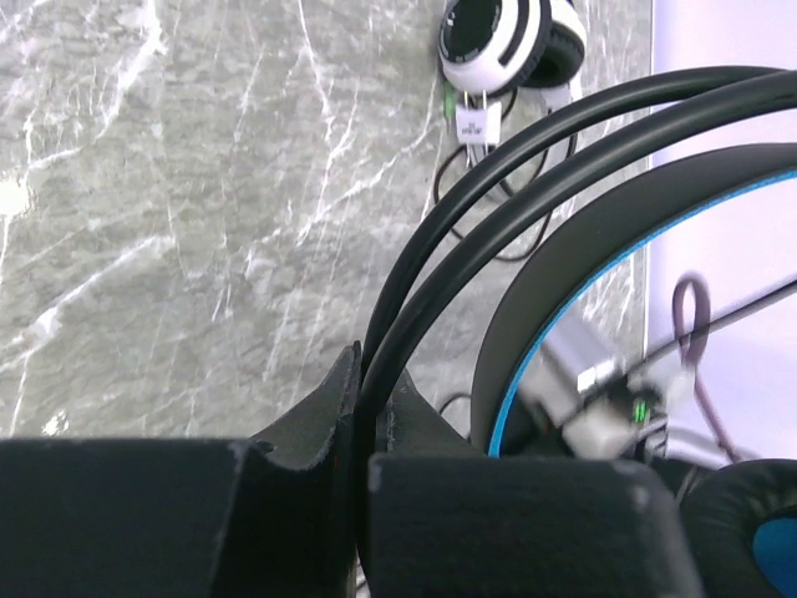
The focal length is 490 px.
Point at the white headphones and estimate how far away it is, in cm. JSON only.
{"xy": [499, 46], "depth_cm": 38.8}
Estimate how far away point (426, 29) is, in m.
0.446
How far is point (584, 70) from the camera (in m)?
0.588
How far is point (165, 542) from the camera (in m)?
0.030
